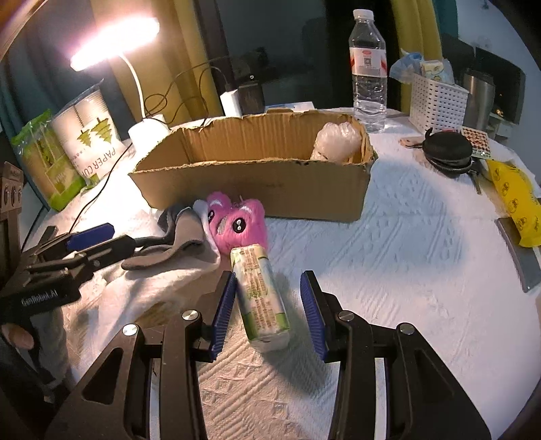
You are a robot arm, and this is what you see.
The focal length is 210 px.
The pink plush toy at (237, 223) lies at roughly 0.165 meters from the camera.
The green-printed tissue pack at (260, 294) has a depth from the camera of 0.113 meters.
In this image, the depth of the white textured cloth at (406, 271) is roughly 0.146 meters.
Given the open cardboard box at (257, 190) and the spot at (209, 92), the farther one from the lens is the spot at (209, 92).
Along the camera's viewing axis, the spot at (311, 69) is 0.661 meters out.
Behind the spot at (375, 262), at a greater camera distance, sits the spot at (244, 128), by 0.106 meters.
